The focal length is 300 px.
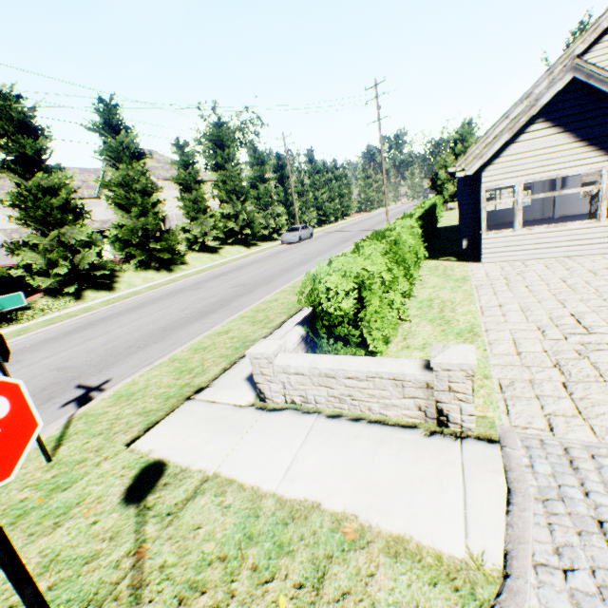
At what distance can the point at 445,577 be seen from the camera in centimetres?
218

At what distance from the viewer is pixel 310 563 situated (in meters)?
2.41

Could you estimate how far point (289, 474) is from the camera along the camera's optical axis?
3.28 m

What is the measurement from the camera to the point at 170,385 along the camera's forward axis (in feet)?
18.8

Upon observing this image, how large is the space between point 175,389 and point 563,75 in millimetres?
12224

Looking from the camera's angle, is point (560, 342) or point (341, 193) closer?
point (560, 342)

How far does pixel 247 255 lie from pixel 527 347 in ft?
78.7

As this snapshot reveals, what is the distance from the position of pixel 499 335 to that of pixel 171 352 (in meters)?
7.02

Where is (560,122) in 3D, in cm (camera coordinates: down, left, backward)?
(-524, -737, -875)

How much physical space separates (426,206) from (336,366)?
20320 mm

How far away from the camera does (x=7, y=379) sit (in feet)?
4.00

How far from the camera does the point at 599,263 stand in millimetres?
8555

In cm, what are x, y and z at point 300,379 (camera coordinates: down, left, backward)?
(106, 5, -427)

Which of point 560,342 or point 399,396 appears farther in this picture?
point 560,342

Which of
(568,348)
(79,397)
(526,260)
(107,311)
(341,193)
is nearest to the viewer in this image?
(568,348)

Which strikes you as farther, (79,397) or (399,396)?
(79,397)

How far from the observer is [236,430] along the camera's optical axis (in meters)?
4.13

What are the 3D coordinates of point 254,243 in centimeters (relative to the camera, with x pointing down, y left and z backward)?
(-700, 579, -3528)

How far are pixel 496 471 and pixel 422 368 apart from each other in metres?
1.16

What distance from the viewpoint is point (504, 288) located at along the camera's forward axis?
7957 millimetres

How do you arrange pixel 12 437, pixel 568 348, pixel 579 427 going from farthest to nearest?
pixel 568 348 > pixel 579 427 > pixel 12 437

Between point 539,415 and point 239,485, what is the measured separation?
3.55 meters

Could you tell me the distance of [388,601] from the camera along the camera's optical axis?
2100 millimetres
